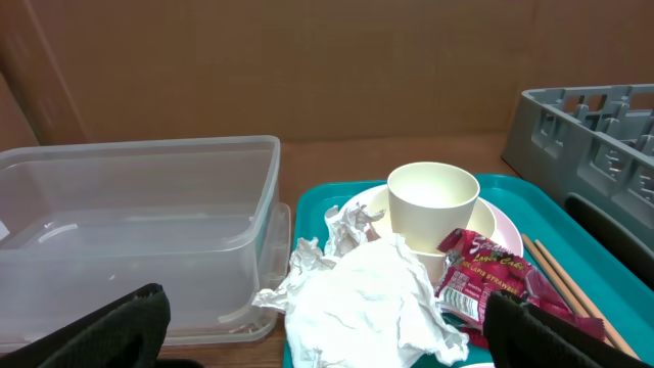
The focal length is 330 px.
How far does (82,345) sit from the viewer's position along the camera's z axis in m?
0.063

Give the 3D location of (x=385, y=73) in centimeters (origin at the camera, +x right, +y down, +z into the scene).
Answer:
(9.8, -18.9, 56.3)

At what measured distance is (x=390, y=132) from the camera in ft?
2.029

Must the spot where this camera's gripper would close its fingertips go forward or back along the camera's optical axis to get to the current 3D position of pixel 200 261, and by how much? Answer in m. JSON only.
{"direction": "forward", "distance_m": 0.132}

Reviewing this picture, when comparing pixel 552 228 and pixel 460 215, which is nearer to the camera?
pixel 460 215

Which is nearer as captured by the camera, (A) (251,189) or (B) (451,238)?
(B) (451,238)

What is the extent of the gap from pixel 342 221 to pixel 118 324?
0.254 meters

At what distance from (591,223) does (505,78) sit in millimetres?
317

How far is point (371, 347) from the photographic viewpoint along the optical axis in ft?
0.779

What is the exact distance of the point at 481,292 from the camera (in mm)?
260

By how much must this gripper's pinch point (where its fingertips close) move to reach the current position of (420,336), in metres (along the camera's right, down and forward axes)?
(0.067, 0.075, 0.140)

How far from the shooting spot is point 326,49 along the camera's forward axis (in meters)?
0.542

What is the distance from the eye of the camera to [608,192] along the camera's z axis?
329mm

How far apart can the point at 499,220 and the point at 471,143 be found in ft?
0.829

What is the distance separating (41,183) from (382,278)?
406mm

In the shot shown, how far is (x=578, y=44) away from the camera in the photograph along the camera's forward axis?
545 mm

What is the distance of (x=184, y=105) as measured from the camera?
0.589 meters

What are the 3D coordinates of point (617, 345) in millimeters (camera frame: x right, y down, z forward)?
(214, 118, 243)

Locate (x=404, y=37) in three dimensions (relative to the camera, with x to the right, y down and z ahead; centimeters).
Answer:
(12.3, -23.8, 53.4)

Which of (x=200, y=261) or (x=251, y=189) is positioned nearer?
(x=200, y=261)

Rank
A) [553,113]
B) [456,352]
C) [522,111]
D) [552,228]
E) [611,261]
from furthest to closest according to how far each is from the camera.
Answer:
[522,111] > [553,113] > [552,228] > [611,261] > [456,352]

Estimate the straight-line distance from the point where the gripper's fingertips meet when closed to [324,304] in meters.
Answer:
0.172

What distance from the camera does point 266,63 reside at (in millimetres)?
552

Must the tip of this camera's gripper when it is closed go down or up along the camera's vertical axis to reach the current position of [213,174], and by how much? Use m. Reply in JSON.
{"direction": "up", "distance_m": 0.046}

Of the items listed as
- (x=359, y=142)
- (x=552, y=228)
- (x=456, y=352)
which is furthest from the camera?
(x=359, y=142)

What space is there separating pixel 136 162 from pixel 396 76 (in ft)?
1.370

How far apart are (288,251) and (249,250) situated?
12.1 cm
